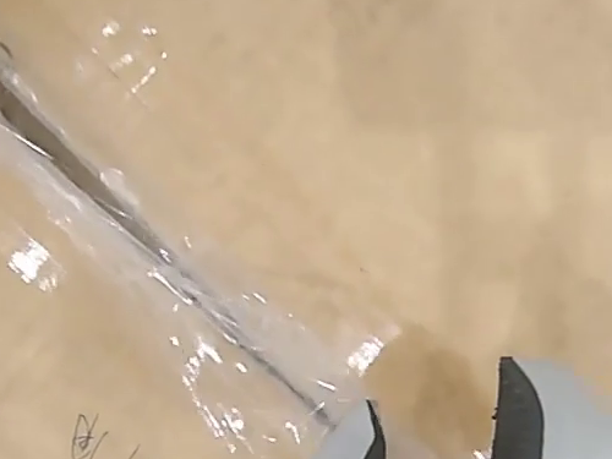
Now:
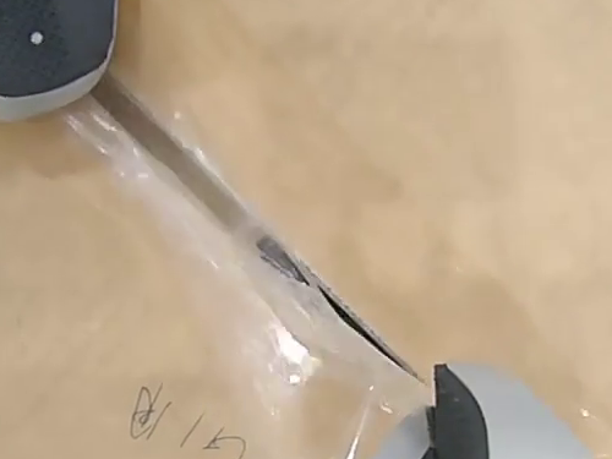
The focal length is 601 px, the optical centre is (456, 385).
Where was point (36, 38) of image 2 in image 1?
moved
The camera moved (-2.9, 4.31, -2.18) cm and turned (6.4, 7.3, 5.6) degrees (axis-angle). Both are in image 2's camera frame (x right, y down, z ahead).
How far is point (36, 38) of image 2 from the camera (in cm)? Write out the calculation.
Match in image 1: it moved, so can't triangulate
Depth ≈ 13.6 cm
